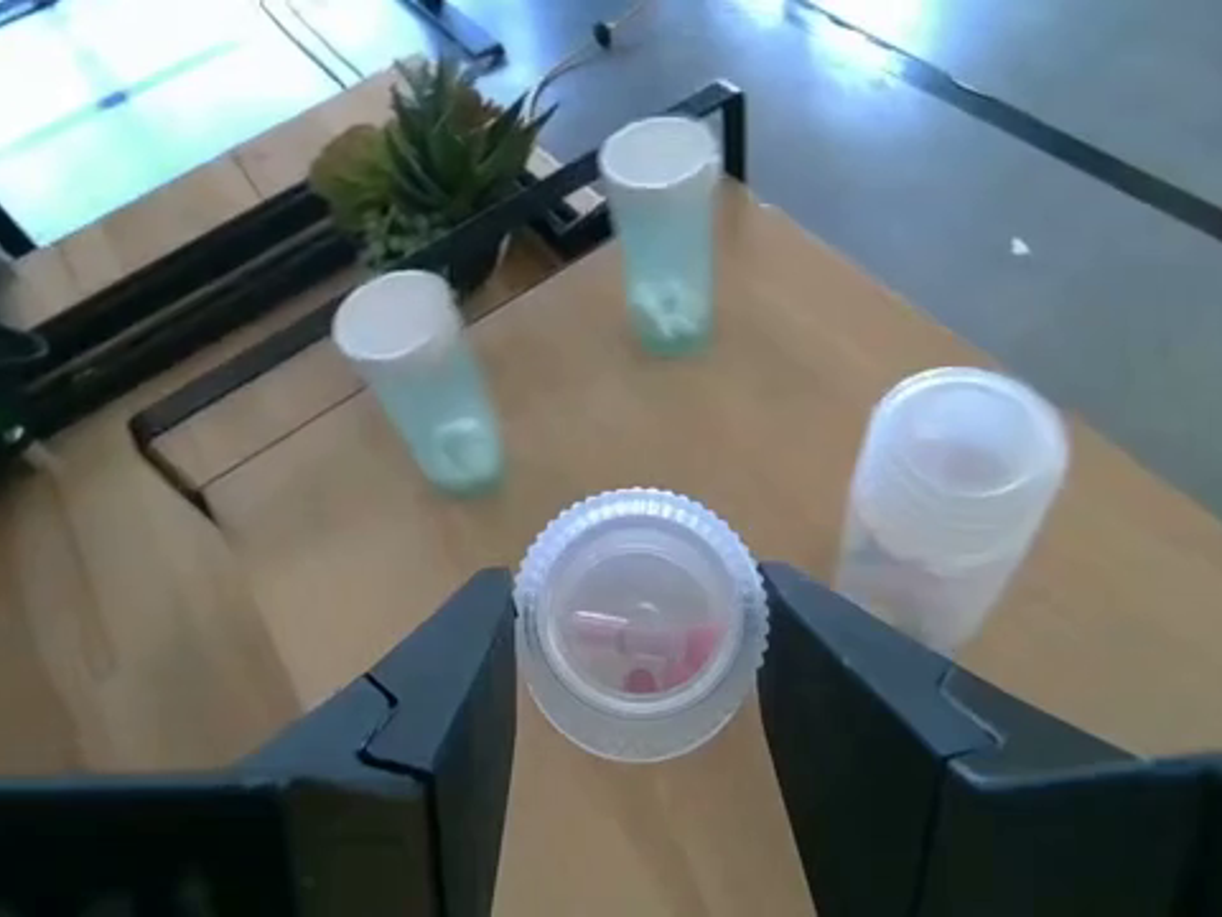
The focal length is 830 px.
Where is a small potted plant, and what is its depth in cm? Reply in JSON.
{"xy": [431, 146], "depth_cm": 39.9}
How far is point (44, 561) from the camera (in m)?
0.42
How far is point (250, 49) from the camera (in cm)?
233.4
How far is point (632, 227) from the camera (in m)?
0.20
